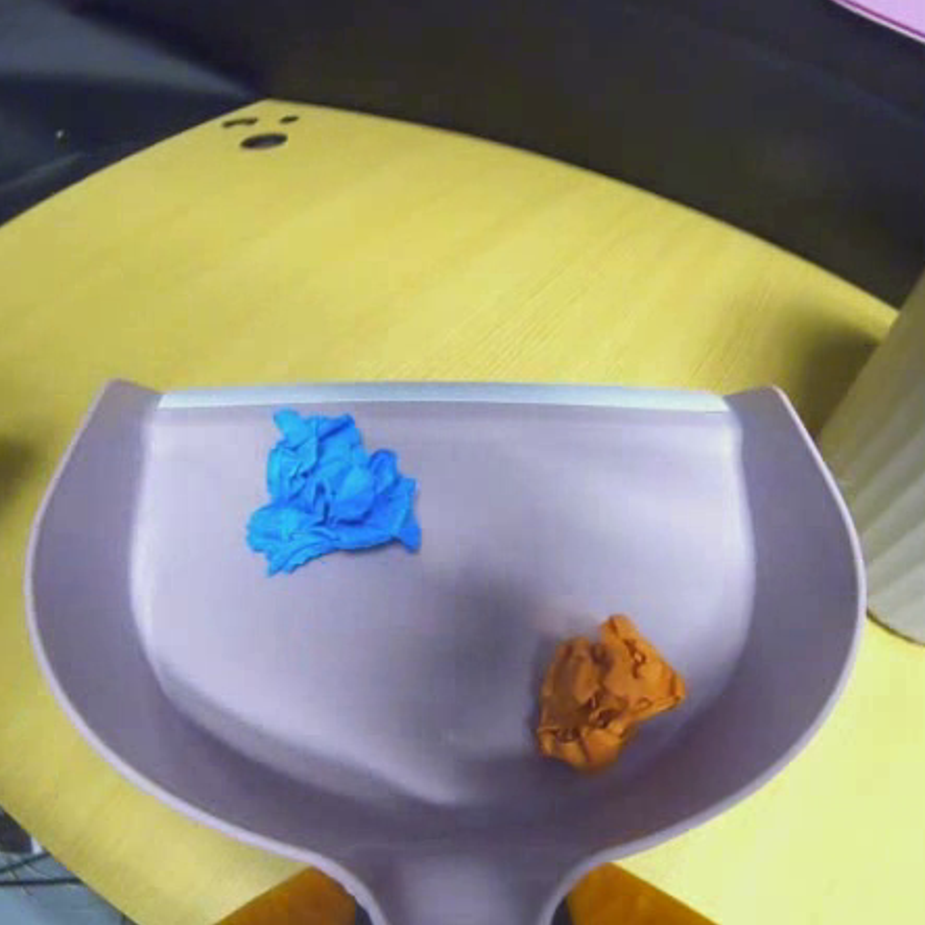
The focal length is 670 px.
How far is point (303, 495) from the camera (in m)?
0.187
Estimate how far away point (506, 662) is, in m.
0.172
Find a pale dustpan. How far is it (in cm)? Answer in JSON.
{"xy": [456, 629], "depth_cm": 17.5}
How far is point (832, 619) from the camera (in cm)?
14.0
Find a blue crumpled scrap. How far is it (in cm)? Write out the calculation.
Position in the image: (330, 493)
Edges: (264, 491), (416, 491)
Apparent span = 416 − 264 = 152 px
Physical span ≈ 4.4 cm
Depth = focal length × physical span / apparent span = 670 × 4.4 / 152 = 19.4 cm
